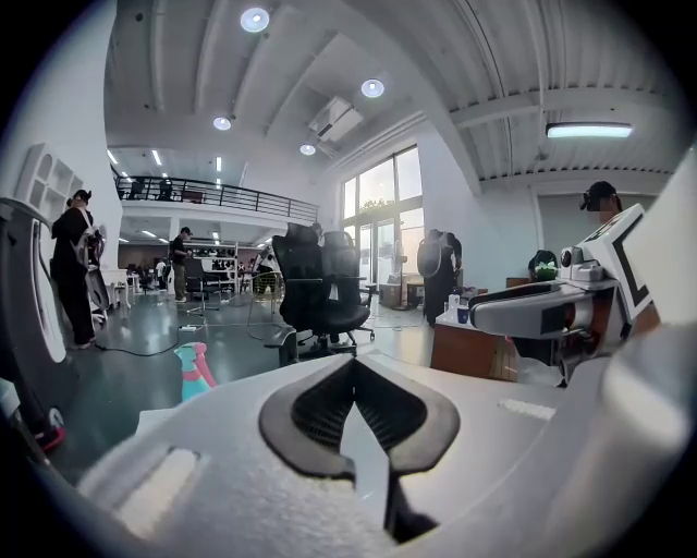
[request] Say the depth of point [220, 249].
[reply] 4.7 metres.
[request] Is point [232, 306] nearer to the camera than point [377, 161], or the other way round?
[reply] Point [232, 306].
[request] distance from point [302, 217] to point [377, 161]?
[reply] 3.5 metres.
